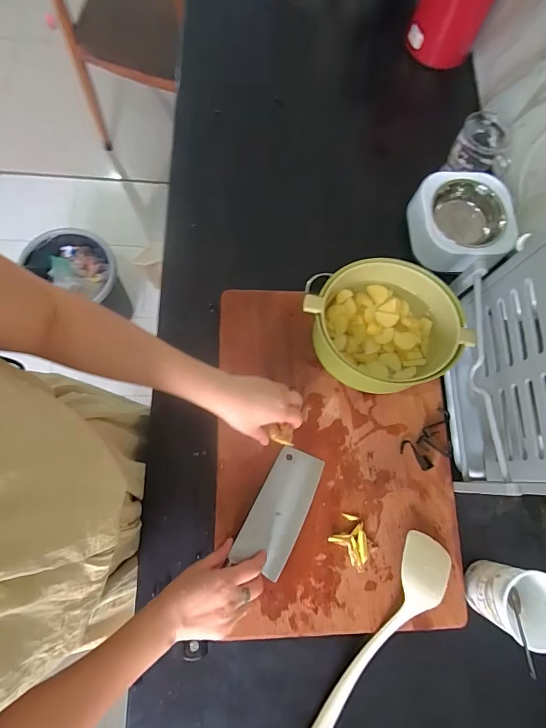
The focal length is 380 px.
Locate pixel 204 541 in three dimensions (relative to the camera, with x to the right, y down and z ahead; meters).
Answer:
(-0.095, 0.252, 0.523)

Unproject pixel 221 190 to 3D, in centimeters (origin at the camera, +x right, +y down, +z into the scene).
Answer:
(-12.9, -44.6, 101.9)

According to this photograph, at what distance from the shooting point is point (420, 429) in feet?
1.847

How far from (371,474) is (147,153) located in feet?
5.674

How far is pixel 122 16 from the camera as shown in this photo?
114.7cm

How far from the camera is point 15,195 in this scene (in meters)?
1.407

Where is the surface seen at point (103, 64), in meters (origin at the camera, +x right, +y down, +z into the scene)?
(-0.500, -0.886, 1.198)

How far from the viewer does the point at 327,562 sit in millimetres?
503

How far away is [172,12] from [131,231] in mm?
646

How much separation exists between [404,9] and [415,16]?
1.52 inches

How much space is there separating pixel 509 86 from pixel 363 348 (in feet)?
1.856

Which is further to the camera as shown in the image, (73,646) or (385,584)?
(385,584)

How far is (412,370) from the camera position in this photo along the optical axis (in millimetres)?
557

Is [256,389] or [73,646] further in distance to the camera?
[256,389]

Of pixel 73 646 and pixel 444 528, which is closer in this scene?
pixel 73 646

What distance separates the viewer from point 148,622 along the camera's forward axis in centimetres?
39.1

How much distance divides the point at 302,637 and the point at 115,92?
5.975 ft

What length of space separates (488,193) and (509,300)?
223 mm

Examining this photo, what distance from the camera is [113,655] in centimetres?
36.4

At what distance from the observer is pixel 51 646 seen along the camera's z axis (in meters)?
0.272

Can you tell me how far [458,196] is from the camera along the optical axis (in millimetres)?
653
